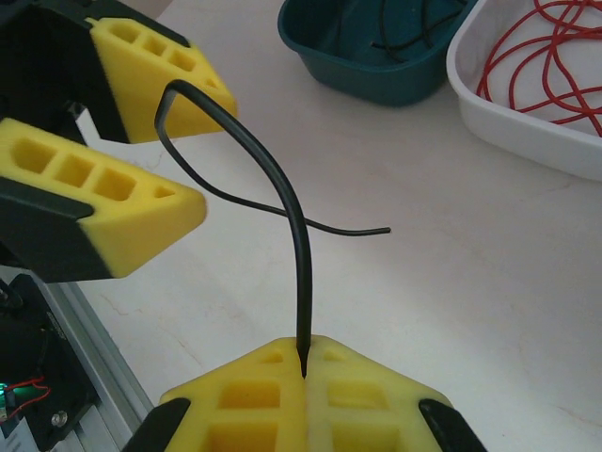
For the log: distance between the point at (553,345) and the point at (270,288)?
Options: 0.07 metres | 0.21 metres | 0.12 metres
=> 0.21 metres
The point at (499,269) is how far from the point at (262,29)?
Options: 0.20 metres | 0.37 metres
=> 0.37 metres
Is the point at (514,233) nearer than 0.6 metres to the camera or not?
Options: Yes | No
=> Yes
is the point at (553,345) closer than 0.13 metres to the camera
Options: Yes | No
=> No
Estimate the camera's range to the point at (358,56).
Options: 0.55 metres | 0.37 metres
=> 0.37 metres
